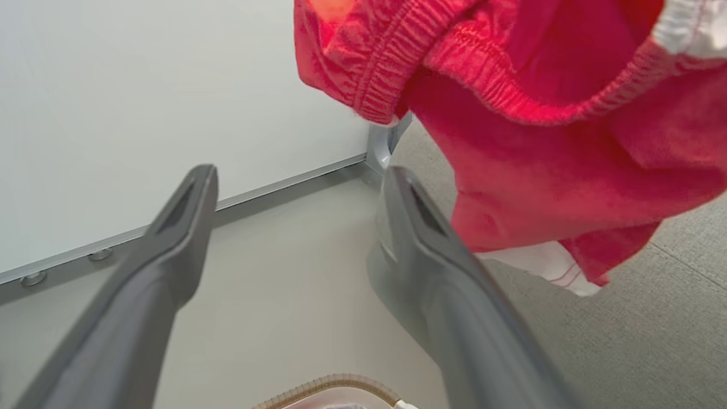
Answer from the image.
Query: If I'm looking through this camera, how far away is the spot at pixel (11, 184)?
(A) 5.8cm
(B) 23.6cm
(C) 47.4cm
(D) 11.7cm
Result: (C)
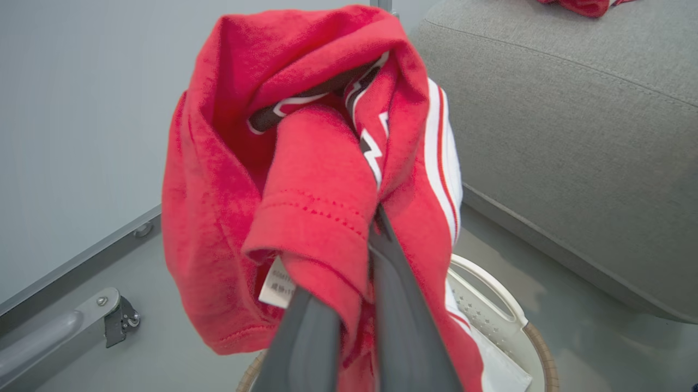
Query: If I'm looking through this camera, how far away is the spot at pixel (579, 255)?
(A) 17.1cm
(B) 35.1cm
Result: (B)
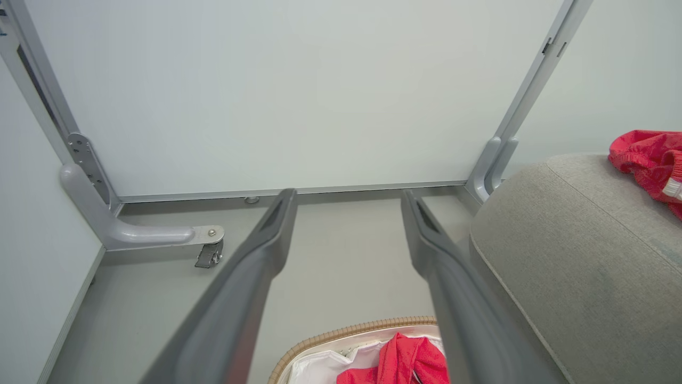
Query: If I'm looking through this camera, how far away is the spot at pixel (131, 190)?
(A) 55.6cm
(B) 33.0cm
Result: (A)
